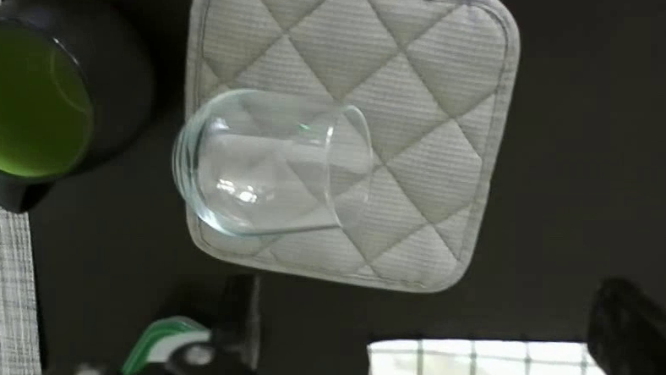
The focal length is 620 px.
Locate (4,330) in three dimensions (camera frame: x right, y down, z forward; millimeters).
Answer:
(-276, 120, 503)

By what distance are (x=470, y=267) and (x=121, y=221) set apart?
0.261 metres

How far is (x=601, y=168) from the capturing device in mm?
417

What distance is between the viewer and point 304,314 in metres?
0.476

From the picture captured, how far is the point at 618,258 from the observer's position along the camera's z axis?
43.8 cm

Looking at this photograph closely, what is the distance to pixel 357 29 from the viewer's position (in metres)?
0.396

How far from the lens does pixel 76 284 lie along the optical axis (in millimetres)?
486

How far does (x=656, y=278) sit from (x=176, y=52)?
14.33 inches

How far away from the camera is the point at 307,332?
0.481 metres

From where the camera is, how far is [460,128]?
411 millimetres

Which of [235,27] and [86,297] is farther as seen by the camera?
[86,297]

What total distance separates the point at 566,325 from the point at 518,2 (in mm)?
232

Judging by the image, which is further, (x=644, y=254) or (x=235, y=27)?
(x=644, y=254)

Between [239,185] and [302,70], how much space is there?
86 mm

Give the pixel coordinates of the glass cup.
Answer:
[273, 164]

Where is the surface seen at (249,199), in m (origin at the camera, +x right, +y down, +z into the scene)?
(-0.053, 0.008, 0.391)

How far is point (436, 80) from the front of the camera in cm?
40.2

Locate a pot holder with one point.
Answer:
(426, 66)
